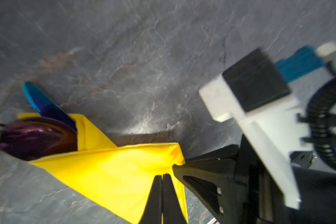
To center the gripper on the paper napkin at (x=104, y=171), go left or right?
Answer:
Left, judging by the image.
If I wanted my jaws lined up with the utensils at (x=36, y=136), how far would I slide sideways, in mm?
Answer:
Approximately 89 mm to the left.
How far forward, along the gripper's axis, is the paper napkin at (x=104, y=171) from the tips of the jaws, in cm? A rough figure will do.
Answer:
Still 2 cm.
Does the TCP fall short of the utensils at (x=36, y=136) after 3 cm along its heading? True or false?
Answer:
False.
